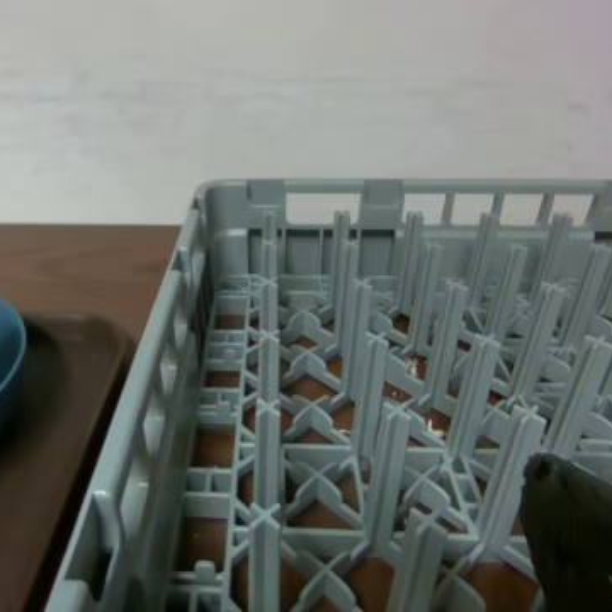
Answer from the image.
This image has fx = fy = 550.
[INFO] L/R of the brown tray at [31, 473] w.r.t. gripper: Left
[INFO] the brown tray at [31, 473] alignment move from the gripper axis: Left 12.0 cm, down 15.1 cm
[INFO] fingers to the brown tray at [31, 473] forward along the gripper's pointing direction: 17.7 cm
